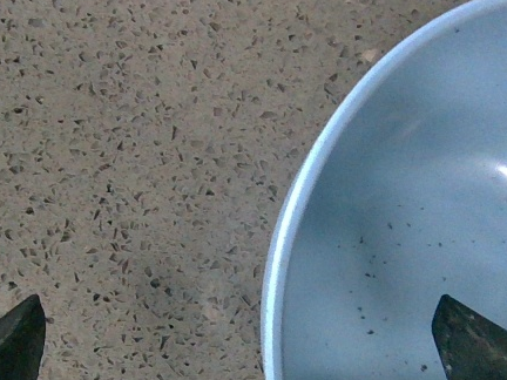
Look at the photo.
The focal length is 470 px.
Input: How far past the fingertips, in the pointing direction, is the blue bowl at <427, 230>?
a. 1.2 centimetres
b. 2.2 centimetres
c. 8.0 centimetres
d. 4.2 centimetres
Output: d. 4.2 centimetres
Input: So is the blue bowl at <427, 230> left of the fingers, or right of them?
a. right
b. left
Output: a. right
